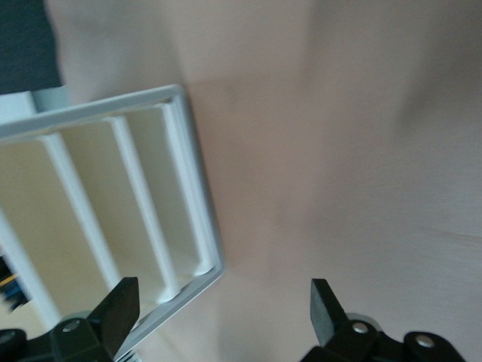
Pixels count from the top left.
Query: Quick one: lateral offset from the jaws to the white strip @ (119, 124)? Round it.
Result: Left: 12cm.
Query: wrist cam: the white strip @ (119, 124) above or below the jaws' center line, how far
Round it.
Result: Up: 11cm.
Query: how much further does the gripper need to advance to be level with the white strip @ (119, 124)
Round it.
Result: ~16cm.
